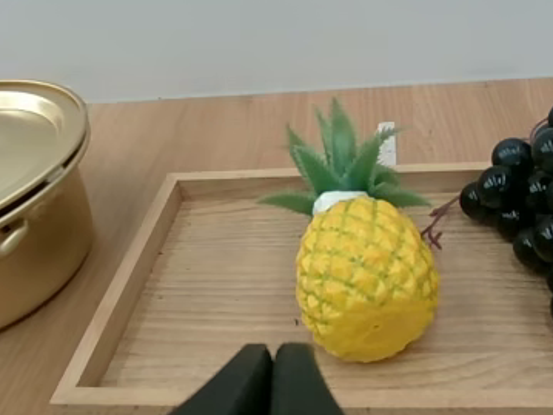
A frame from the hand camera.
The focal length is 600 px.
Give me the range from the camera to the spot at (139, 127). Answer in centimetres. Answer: About 47.6 centimeters.
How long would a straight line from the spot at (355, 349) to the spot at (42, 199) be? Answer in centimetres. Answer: About 16.0 centimeters.
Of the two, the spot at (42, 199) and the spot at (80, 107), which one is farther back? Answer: The spot at (80, 107).
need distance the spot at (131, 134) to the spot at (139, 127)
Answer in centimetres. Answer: About 1.3 centimeters.
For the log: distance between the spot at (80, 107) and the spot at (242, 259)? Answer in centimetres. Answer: About 12.1 centimeters.
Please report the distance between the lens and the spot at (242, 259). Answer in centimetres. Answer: About 31.8 centimeters.
